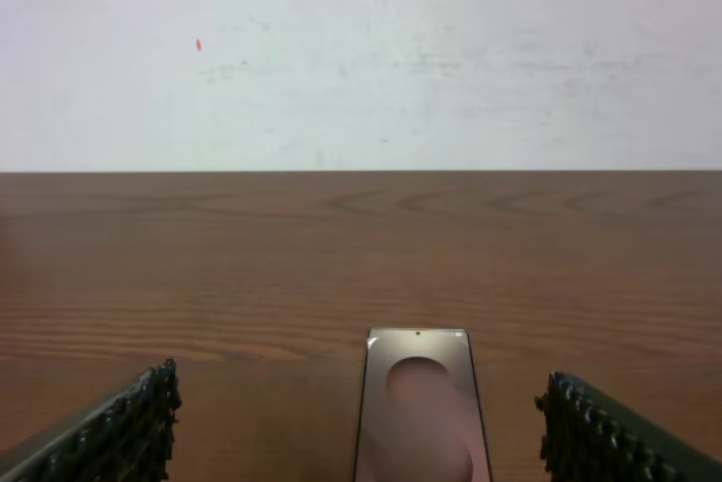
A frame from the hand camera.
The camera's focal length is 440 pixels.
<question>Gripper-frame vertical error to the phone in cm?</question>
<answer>Down: 15.3 cm.</answer>
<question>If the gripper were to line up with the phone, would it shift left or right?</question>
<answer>Right.</answer>
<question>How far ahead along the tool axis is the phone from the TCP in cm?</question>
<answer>12.3 cm.</answer>
